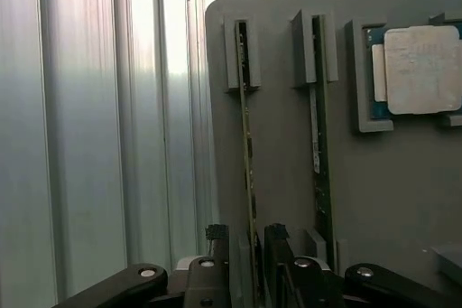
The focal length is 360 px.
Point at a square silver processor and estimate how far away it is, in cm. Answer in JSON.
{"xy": [423, 69], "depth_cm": 17.6}
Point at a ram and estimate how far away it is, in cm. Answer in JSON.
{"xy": [251, 152], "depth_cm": 18.0}
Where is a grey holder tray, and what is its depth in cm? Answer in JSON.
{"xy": [401, 196], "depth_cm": 18.9}
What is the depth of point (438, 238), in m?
0.19
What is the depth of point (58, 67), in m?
0.19
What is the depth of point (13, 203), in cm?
19.2
